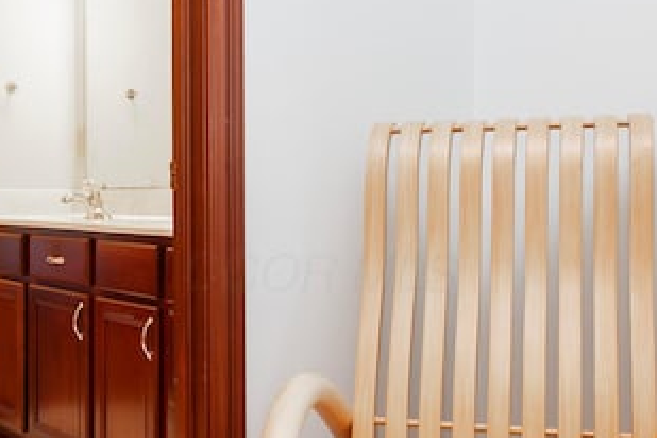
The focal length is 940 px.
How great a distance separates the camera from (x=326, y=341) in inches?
77.4

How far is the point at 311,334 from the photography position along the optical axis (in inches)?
76.4

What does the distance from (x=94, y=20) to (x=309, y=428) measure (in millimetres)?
2390

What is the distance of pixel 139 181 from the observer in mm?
3467

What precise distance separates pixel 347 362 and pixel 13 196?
7.43ft

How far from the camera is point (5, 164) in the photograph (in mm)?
3803

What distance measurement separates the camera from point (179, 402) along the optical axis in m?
1.82

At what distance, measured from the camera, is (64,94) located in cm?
396

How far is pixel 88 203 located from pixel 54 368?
0.97 m

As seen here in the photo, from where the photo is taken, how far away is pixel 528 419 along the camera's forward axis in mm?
1580

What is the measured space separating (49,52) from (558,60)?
2.48 meters

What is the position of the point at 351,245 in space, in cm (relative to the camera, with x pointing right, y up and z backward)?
(5, -6, -201)

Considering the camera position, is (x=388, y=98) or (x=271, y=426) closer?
(x=271, y=426)

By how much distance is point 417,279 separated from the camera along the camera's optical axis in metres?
1.78

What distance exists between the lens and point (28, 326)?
3.01 metres

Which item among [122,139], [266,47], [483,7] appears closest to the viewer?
[266,47]

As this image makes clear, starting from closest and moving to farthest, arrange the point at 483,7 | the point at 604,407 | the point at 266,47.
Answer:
the point at 604,407 < the point at 266,47 < the point at 483,7

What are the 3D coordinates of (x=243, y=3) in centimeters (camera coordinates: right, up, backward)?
(-16, 41, -182)

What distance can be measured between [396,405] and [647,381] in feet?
1.36

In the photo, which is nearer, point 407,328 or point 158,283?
point 407,328

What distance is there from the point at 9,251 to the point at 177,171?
1524 millimetres

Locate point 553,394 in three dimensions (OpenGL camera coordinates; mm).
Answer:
(486, -379, -2007)

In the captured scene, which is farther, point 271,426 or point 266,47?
point 266,47
